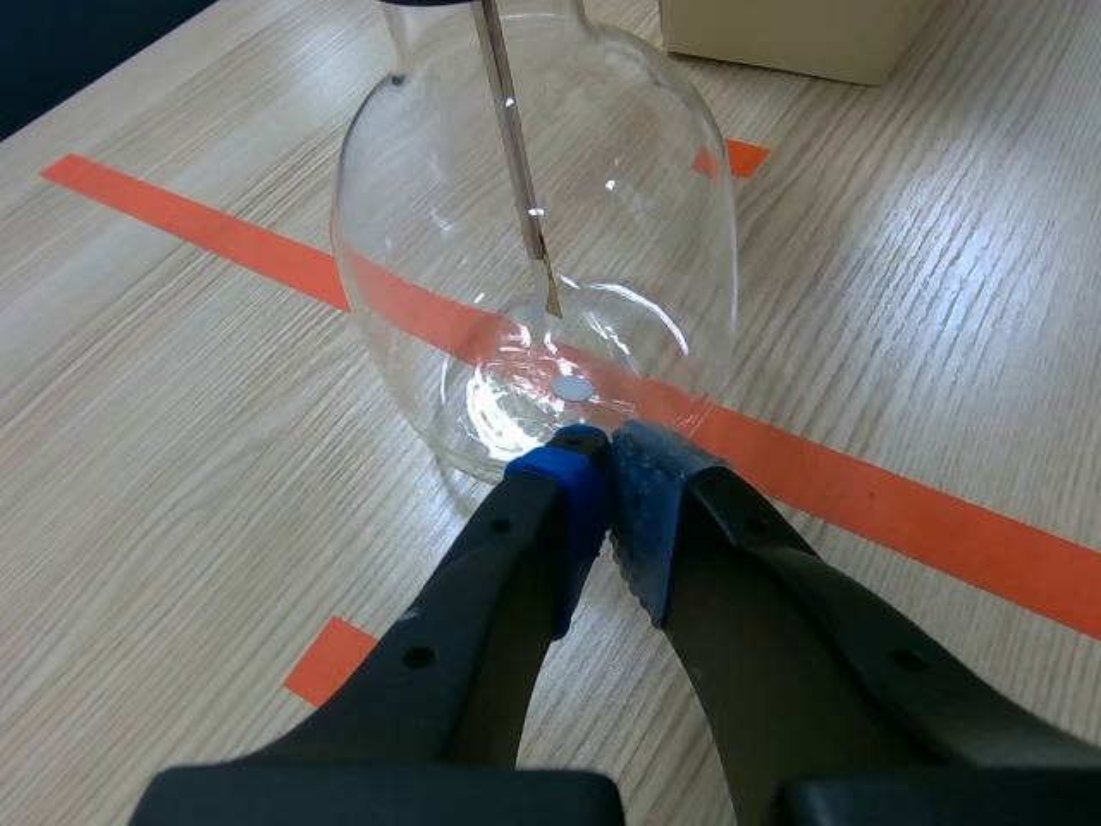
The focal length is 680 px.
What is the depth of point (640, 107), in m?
0.127
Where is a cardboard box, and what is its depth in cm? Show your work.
Location: (854, 42)
Edge pixels: (664, 43), (910, 43)
Apparent size = 910 - 664 = 246 px
True size ≈ 9.7 cm
Distance from the camera = focal length * true size / apparent size = 680 * 9.7 / 246 = 26.8 cm
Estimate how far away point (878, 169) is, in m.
0.231
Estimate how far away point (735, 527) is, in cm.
9.1
